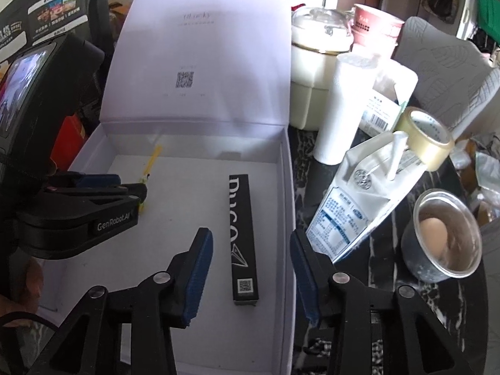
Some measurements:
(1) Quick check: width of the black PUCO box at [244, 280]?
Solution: Looks like 18 millimetres.
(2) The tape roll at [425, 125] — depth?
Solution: About 292 millimetres from the camera.
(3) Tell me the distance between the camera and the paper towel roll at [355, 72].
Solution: Somewhere near 180 millimetres.
